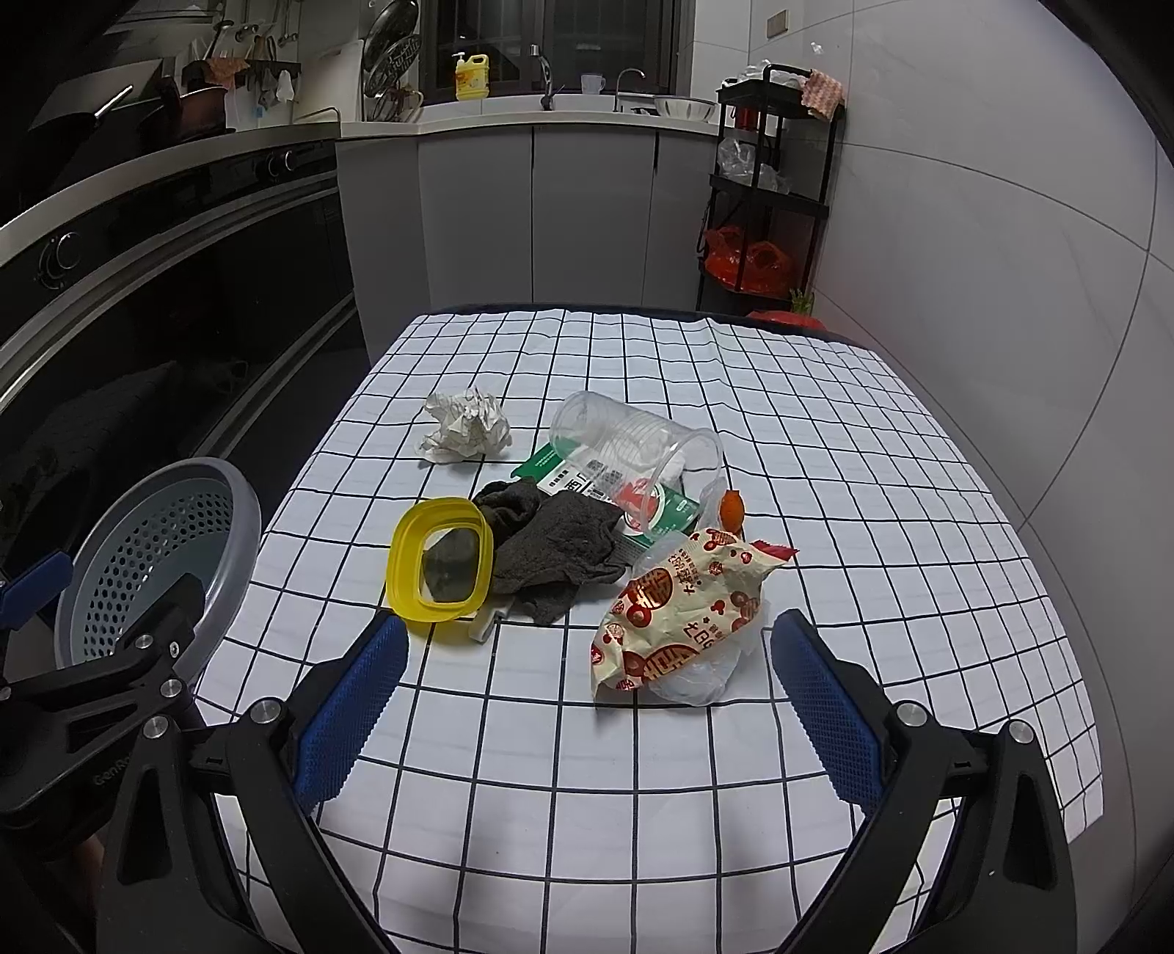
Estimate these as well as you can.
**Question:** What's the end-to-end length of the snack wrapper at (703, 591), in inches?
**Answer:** 3.7 in or so.

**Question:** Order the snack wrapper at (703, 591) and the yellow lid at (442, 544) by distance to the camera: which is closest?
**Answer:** That would be the snack wrapper.

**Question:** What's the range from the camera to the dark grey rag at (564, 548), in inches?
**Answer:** Somewhere near 10.3 in.

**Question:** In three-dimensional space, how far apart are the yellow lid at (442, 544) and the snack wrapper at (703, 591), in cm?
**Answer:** Looks like 16.1 cm.

